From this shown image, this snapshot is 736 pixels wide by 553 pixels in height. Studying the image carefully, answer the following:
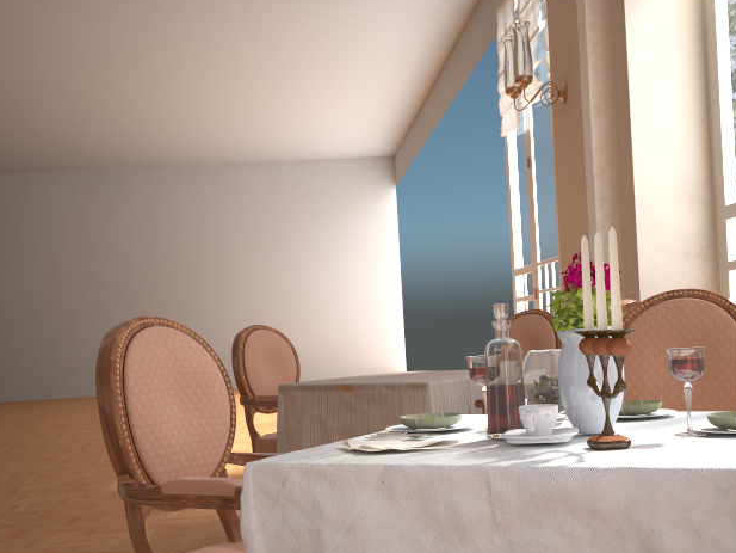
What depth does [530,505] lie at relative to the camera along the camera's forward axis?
1.39m

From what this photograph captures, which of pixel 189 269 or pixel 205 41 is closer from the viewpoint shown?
pixel 205 41

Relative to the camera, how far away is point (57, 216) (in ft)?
61.8

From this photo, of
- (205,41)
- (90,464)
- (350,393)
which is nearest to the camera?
(350,393)

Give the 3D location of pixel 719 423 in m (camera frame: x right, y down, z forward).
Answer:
(0.55, 0.23, 1.62)

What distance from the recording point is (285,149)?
18057 mm

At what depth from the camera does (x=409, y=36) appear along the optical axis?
37.9 feet

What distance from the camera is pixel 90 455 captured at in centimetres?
850

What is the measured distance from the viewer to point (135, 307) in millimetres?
18843

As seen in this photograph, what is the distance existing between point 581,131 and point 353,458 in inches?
138

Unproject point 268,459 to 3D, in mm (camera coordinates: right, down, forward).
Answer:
(-157, 289, 1663)

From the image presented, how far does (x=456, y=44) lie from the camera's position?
11.9 meters

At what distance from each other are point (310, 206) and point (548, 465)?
703 inches

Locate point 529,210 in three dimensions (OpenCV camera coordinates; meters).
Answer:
(1.24, -0.50, 8.20)

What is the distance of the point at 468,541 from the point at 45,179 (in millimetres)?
18475

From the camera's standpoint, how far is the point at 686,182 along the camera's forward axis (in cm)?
462

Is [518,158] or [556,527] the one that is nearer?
[556,527]

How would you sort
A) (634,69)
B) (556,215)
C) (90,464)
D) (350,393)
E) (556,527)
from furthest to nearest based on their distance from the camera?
1. (90,464)
2. (556,215)
3. (634,69)
4. (350,393)
5. (556,527)

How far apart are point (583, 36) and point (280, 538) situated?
146 inches

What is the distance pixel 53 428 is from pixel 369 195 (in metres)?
8.87

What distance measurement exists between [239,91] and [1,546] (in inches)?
378

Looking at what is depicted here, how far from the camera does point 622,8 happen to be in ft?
15.3

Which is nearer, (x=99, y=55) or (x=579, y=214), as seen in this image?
(x=579, y=214)
